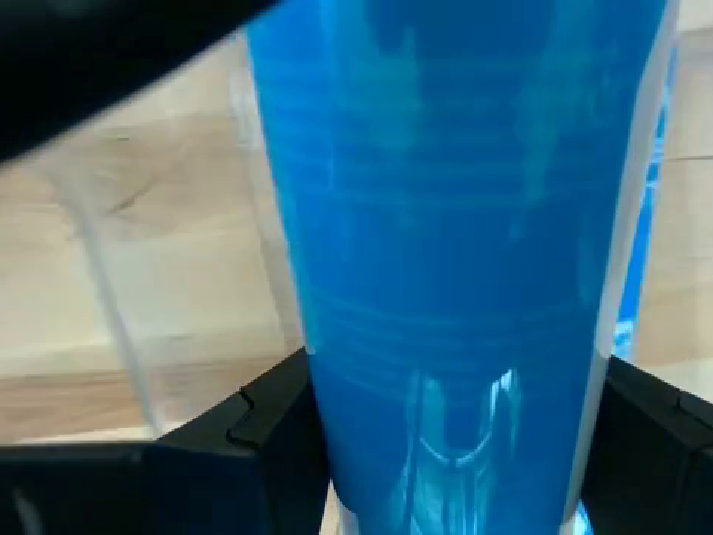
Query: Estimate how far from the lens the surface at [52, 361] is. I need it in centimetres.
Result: 23.4 cm
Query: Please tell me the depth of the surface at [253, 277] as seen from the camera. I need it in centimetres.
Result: 20.9 cm
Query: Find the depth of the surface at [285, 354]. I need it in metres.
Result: 0.219 m
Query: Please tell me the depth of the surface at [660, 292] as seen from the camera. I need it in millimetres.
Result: 189 mm
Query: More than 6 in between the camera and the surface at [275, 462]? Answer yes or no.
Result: no
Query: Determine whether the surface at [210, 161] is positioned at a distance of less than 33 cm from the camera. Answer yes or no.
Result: yes
